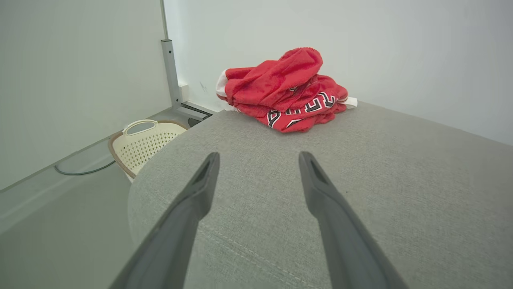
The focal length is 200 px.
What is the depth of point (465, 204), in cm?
22.5
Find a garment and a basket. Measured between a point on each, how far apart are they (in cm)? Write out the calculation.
Garment: pixel (286, 90), depth ≈ 32.7 cm
Basket: pixel (144, 140), depth ≈ 71.4 cm
Difference in the image plane ≈ 46.9 cm
Depth difference = 71.4 - 32.7 = 38.7 cm
Straight-line distance = √(difference in the image plane² + depth difference²) = √(46.9² + 38.7²) = 60.8 cm
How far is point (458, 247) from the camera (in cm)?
19.1
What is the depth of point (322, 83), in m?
0.366
